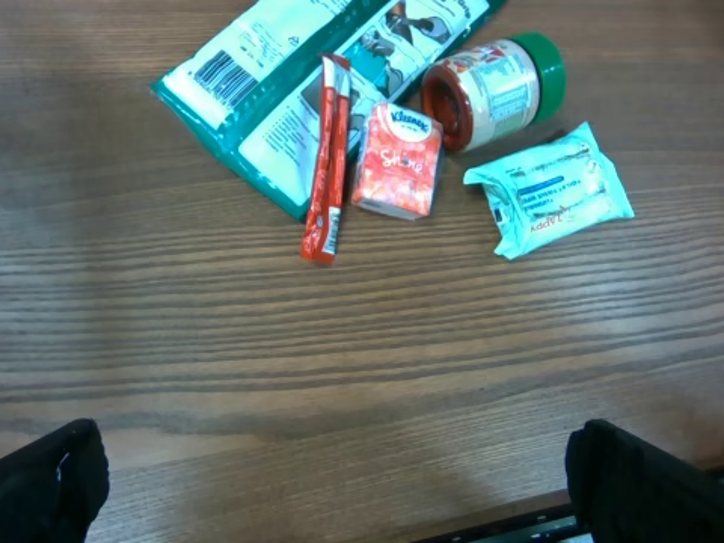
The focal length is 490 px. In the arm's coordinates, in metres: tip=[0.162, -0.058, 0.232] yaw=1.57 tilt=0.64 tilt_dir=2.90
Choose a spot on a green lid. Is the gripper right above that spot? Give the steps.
Green lid: pixel (539, 46)
Where the gripper would land: (278, 377)
Error right in the image ≈ 0.170 m
Error up in the image ≈ 0.230 m
Image right, in the arm's axes = (cos(yaw), sin(yaw)) = (cos(1.57), sin(1.57)) = (0.001, 1.000)
Image up, in the arm's axes = (-sin(yaw), cos(yaw)) = (-1.000, 0.001)
Move = error right * image right + error up * image up = 0.170 * (0.001, 1.000) + 0.230 * (-1.000, 0.001) = (-0.230, 0.170) m
New position = tip + move = (0.162, -0.058) + (-0.230, 0.170) = (-0.068, 0.112) m
Distance to move = sqrt((-0.230)^2 + 0.170^2) = 0.286 m
Lined up (within 0.02 m)? 0.286 >= 0.02, so no
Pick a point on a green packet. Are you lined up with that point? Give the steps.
Green packet: pixel (240, 91)
Where the gripper would land: (278, 377)
Error right in the image ≈ -0.034 m
Error up in the image ≈ 0.199 m
Image right, in the arm's axes = (cos(yaw), sin(yaw)) = (cos(1.57), sin(1.57)) = (0.001, 1.000)
Image up, in the arm's axes = (-sin(yaw), cos(yaw)) = (-1.000, 0.001)
Move = error right * image right + error up * image up = -0.034 * (0.001, 1.000) + 0.199 * (-1.000, 0.001) = (-0.199, -0.034) m
New position = tip + move = (0.162, -0.058) + (-0.199, -0.034) = (-0.037, -0.092) m
Distance to move = sqrt((-0.199)^2 + (-0.034)^2) = 0.202 m
Lined up (within 0.02 m)? 0.202 >= 0.02, so no
